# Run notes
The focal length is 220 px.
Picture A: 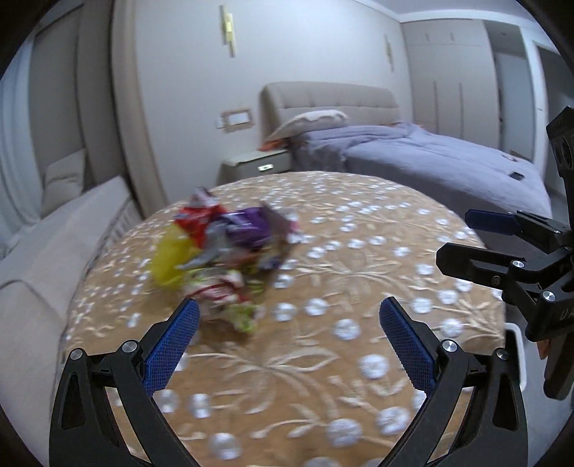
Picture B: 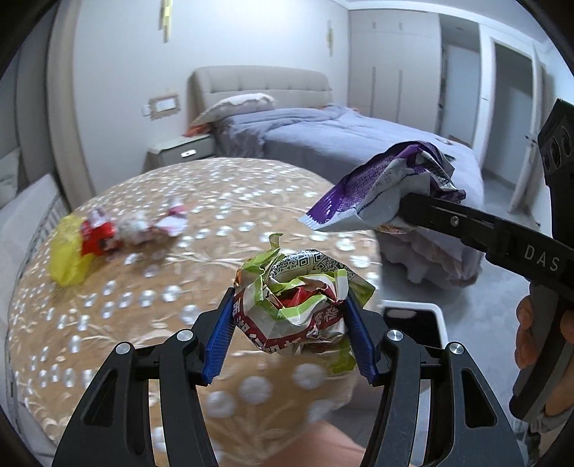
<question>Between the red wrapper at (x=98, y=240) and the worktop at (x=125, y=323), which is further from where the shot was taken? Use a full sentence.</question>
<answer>As for the worktop at (x=125, y=323) and the red wrapper at (x=98, y=240), the farther away is the red wrapper.</answer>
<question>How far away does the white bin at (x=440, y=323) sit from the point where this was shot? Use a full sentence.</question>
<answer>In camera coordinates, the white bin at (x=440, y=323) has a depth of 0.431 m.</answer>
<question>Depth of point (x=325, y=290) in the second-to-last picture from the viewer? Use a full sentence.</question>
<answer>Point (x=325, y=290) in the second-to-last picture lies at roughly 0.243 m from the camera.</answer>
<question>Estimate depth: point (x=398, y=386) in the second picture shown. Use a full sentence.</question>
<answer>By my estimate, point (x=398, y=386) in the second picture shown is 0.046 m from the camera.</answer>
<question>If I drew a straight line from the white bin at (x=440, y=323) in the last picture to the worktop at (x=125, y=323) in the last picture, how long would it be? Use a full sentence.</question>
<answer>distance from the white bin at (x=440, y=323) in the last picture to the worktop at (x=125, y=323) in the last picture is roughly 0.627 m</answer>
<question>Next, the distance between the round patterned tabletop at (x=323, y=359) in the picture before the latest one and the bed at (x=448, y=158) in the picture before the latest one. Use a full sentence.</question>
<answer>The round patterned tabletop at (x=323, y=359) in the picture before the latest one and the bed at (x=448, y=158) in the picture before the latest one are 1.251 m apart.</answer>
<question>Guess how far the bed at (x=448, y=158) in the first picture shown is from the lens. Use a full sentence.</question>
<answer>Looking through the camera, the bed at (x=448, y=158) in the first picture shown is about 0.910 m away.</answer>
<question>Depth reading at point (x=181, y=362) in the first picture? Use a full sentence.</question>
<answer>By my estimate, point (x=181, y=362) in the first picture is 0.175 m from the camera.</answer>
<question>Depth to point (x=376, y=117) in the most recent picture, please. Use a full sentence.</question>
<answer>Relative to the camera, point (x=376, y=117) in the most recent picture sits at a depth of 2.917 m.</answer>
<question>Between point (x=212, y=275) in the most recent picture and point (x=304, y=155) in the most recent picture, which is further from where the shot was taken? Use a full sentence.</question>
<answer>Given point (x=304, y=155) in the most recent picture and point (x=212, y=275) in the most recent picture, the farther one from the lens is point (x=304, y=155) in the most recent picture.</answer>
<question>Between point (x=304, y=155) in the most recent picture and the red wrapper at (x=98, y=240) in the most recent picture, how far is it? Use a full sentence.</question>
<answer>The real-world distance between the red wrapper at (x=98, y=240) in the most recent picture and point (x=304, y=155) in the most recent picture is approximately 1.012 m.</answer>
